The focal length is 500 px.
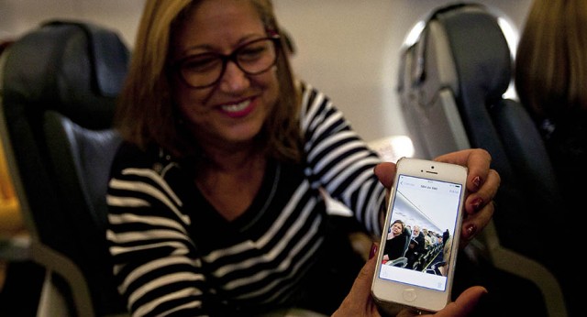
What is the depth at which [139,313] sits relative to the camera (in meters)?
0.79

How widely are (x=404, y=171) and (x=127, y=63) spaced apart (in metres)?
0.99

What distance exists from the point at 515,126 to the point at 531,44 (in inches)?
11.2

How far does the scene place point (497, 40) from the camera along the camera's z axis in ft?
2.64

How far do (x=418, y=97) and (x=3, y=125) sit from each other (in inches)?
34.3

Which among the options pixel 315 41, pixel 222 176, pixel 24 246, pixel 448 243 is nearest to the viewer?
pixel 448 243

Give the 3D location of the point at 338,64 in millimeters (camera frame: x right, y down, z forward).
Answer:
(159, -328, 1732)

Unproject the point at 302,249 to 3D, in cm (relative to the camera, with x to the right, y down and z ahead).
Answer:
(2, 17, 95)

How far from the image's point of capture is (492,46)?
80 cm

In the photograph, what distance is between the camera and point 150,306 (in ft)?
2.56

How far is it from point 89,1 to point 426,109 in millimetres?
1367

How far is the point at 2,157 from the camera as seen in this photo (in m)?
1.78

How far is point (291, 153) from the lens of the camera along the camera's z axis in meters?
0.97

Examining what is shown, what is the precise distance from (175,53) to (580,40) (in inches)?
27.4

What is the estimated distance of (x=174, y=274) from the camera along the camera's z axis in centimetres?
79

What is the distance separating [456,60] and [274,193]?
0.40 m

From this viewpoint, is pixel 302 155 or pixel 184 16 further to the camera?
pixel 302 155

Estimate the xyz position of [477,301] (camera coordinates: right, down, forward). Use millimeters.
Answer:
(176, 138, 476)

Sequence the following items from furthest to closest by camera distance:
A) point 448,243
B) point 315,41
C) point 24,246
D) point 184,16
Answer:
point 315,41 → point 24,246 → point 184,16 → point 448,243

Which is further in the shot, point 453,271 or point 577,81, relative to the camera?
point 577,81

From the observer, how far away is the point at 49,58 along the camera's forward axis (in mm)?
1073

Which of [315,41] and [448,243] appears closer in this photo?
[448,243]

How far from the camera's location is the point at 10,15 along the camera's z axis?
1856mm
